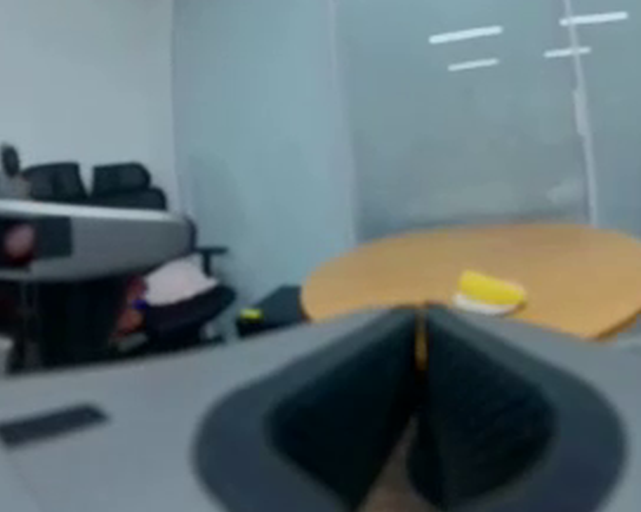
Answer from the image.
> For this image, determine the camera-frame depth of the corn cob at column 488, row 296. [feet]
Around 2.3 ft.
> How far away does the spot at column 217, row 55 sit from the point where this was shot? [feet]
Around 5.8 ft.
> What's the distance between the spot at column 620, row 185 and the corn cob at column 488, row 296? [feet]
Around 3.3 ft.
